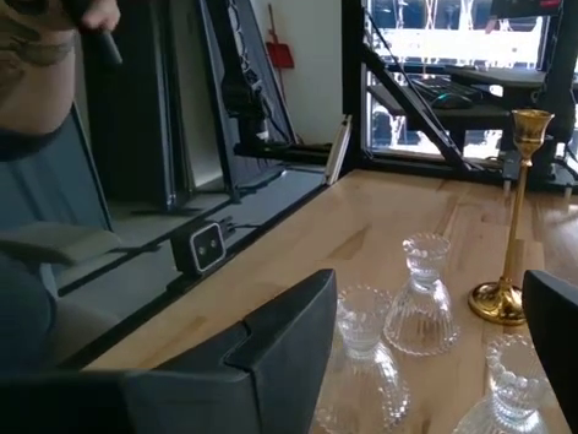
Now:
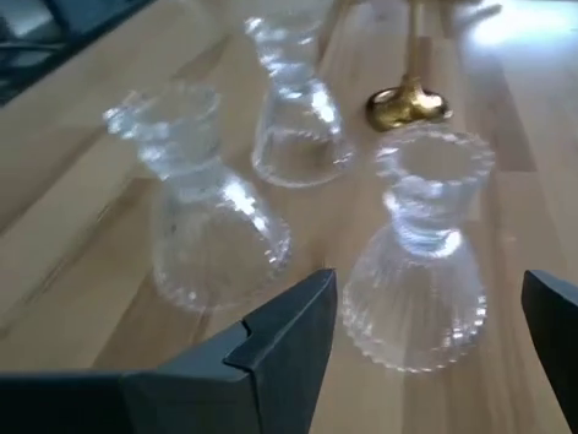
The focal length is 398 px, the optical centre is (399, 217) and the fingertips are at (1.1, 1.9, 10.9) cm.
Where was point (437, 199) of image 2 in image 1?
[524, 389]
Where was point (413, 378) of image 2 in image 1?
out of view
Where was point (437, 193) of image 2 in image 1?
[524, 385]
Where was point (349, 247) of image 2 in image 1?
[451, 411]
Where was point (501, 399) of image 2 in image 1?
out of view
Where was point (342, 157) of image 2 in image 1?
[449, 336]
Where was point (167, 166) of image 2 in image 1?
[352, 336]
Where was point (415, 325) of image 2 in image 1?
out of view
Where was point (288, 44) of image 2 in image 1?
[428, 259]
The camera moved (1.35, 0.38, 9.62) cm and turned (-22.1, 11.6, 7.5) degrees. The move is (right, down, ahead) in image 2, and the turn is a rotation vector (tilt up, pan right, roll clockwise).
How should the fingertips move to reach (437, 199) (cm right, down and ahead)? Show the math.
In image 1: (524, 389)
Lens distortion: small, but the parallax is too slight for a reliable depth
Depth ≈ 12.2 cm
Right of the camera = (x - centre x) × depth / focal length = (437 - 399) × 12.2 / 398 = 1.2 cm
Down from the camera = (y - centre y) × depth / focal length = (199 - 217) × 12.2 / 398 = -0.6 cm
Offset = (right, down, depth) - fingertips = (1.2, -0.6, 12.2) - (1.1, 1.9, 10.9) = (0.1, -2.5, 1.3) cm
If I closed now, would that point be between the fingertips? no
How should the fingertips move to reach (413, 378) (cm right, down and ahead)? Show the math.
In image 1: out of view, so can't triangulate
Depth ≈ 16.6 cm
Right of the camera = (x - centre x) × depth / focal length = (413 - 399) × 16.6 / 398 = 0.6 cm
Down from the camera = (y - centre y) × depth / focal length = (378 - 217) × 16.6 / 398 = 6.7 cm
Offset = (right, down, depth) - fingertips = (0.6, 6.7, 16.6) - (1.1, 1.9, 10.9) = (-0.5, 4.8, 5.7) cm
If I closed now, would that point be between the fingertips? no
